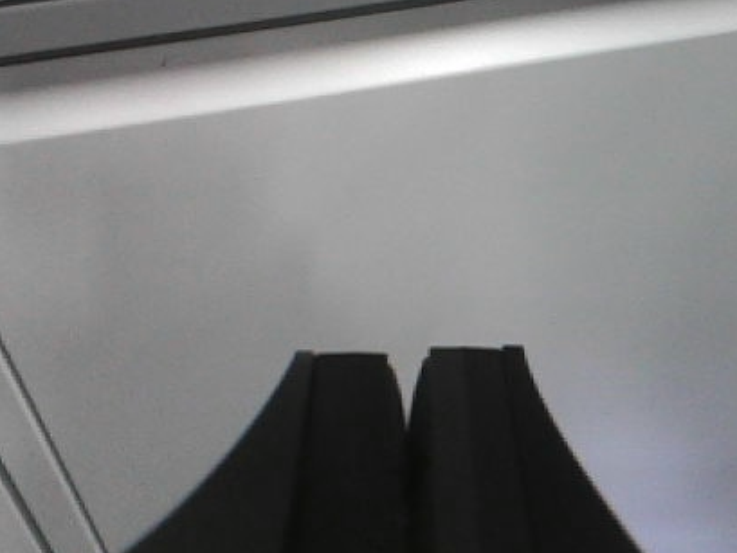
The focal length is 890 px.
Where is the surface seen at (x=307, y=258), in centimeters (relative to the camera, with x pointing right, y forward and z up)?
(-2.3, 33.5, 0.7)

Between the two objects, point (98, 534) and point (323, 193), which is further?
point (98, 534)

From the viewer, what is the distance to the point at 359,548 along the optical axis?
0.264 ft

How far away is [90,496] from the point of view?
1.365 ft

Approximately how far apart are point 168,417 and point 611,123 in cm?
21.8

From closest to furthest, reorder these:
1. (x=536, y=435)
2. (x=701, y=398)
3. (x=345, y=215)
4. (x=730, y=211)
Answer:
(x=536, y=435) → (x=345, y=215) → (x=730, y=211) → (x=701, y=398)

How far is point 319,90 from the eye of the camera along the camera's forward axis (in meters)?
0.287

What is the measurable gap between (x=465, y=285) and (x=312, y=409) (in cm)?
26.0

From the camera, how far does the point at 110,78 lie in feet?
0.933

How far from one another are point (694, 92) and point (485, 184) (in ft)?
0.264

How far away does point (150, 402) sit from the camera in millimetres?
378

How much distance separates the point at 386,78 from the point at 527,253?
0.327 ft

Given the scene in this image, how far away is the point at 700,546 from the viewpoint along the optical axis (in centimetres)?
51.6

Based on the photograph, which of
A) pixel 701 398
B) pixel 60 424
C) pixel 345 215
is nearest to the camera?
pixel 345 215

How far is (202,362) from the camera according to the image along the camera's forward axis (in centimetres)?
36.6

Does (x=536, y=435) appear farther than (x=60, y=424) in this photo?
No

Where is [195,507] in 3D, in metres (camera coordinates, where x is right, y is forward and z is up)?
(-0.015, 0.083, -0.020)

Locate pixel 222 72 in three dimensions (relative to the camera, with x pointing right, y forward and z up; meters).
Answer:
(-0.048, 0.287, 0.066)

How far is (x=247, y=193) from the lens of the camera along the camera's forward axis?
1.020 feet

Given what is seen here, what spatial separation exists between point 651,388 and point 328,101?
22.1cm

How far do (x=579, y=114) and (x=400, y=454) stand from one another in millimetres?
236

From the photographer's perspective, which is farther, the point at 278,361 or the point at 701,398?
the point at 701,398

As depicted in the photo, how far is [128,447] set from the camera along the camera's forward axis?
0.397 meters
